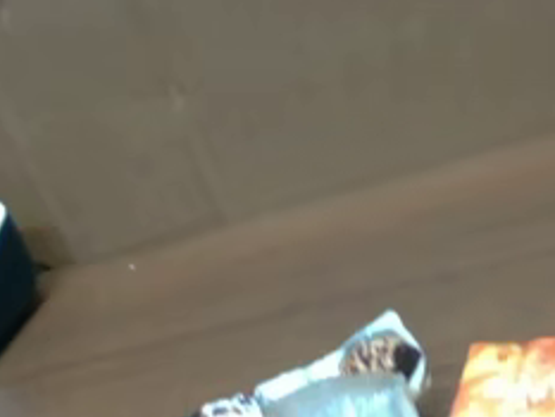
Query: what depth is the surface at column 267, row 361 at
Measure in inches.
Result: approximately 17.9 in
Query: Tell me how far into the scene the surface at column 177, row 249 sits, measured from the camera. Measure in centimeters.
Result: approximately 64.6 cm
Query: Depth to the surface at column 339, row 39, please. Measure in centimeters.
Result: approximately 57.2 cm
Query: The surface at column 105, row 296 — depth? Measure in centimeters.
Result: approximately 60.7 cm
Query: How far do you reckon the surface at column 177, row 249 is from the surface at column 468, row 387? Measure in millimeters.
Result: approximately 384 mm
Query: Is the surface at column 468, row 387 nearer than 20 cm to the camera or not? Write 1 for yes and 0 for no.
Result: 0
